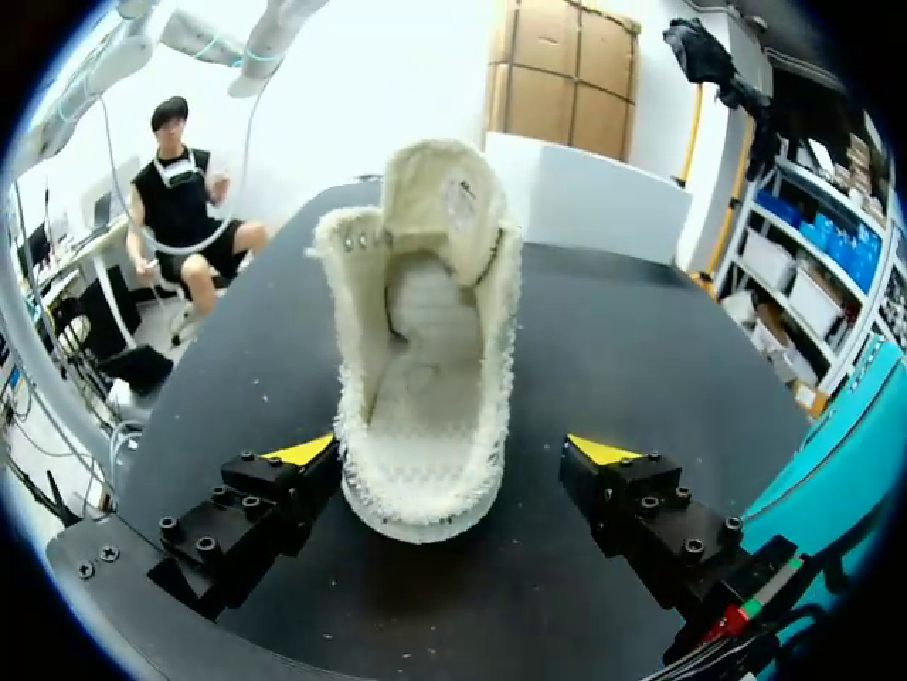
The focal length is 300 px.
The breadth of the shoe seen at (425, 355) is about 78 mm.
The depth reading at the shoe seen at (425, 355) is 184 mm.
